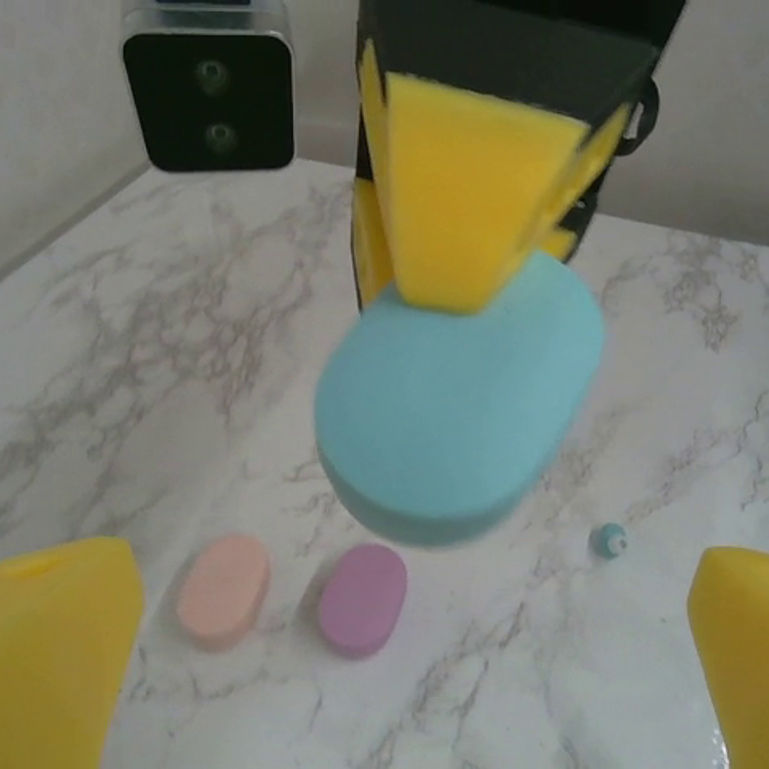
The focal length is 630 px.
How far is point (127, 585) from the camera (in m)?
0.09
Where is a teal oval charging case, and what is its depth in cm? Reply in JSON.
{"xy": [446, 412], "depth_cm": 9.5}
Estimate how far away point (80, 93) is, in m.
0.63
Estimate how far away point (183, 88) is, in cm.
15.9
